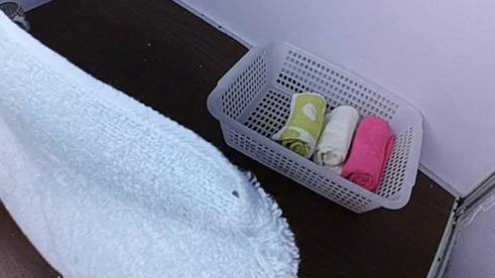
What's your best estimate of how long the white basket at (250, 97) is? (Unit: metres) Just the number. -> 0.353
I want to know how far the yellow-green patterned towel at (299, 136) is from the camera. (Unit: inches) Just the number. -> 22.1
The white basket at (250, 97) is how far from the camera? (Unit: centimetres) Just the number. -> 63.4
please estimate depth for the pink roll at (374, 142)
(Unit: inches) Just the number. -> 23.0
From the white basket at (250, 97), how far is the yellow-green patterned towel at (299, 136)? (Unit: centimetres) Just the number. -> 13.4
